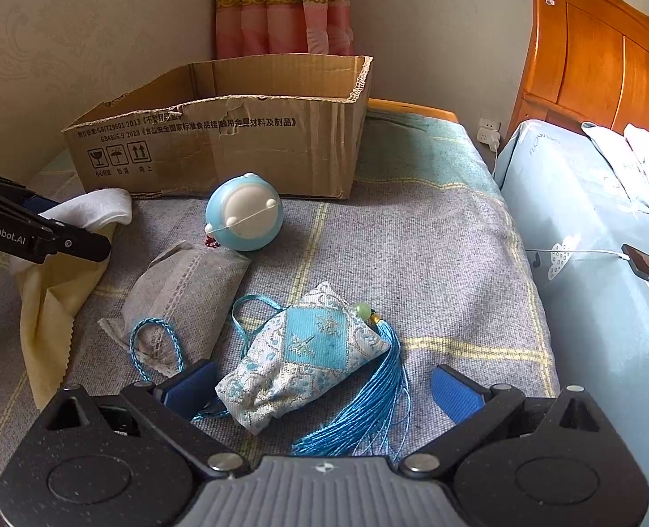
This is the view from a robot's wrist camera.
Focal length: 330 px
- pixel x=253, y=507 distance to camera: 4.2 centimeters
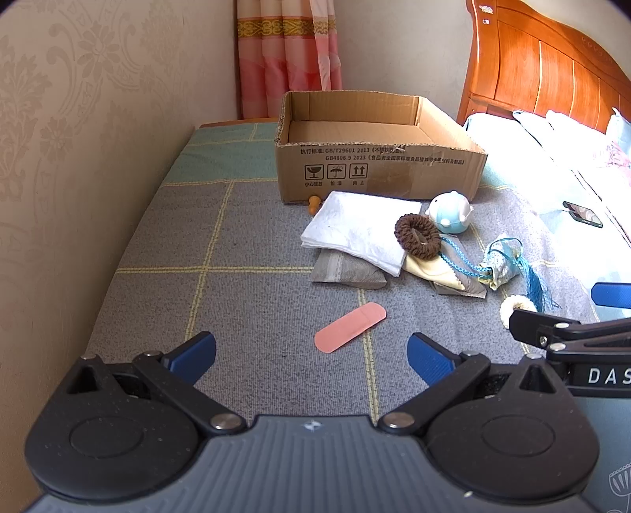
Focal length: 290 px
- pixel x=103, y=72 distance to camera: 21.3 centimeters
